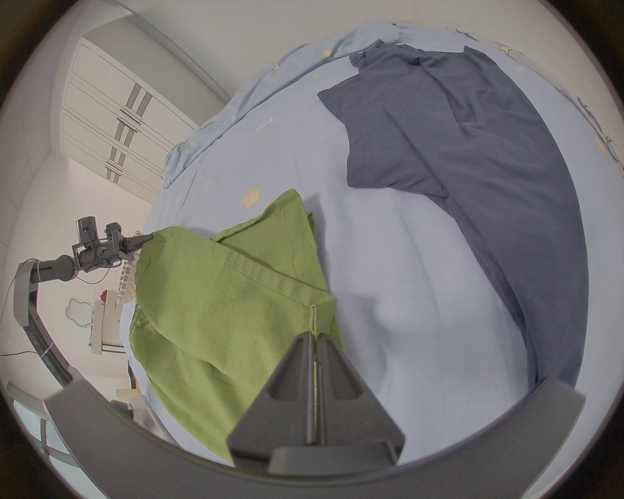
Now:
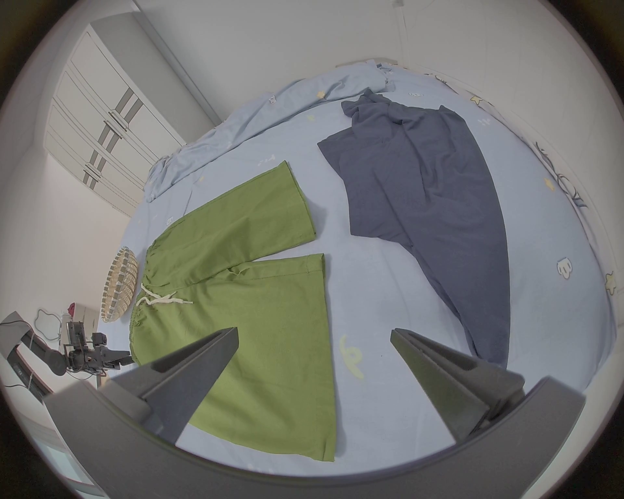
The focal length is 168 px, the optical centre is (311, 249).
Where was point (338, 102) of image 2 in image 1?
[346, 58]
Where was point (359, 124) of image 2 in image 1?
[367, 67]
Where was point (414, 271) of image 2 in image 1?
[452, 240]
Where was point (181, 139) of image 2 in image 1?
[195, 125]
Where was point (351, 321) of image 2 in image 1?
[341, 318]
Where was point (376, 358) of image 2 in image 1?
[373, 383]
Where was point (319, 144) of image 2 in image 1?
[319, 94]
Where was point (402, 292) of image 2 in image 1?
[430, 275]
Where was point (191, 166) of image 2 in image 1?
[200, 147]
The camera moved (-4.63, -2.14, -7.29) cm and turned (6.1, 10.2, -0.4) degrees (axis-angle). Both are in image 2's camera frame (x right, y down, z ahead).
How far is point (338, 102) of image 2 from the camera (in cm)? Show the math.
Same point in image 1: (346, 58)
Lens distortion: too large to triangulate
Estimated depth ≈ 46.4 cm
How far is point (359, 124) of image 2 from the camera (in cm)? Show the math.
Same point in image 1: (367, 67)
Lens distortion: too large to triangulate
Estimated depth ≈ 32.9 cm
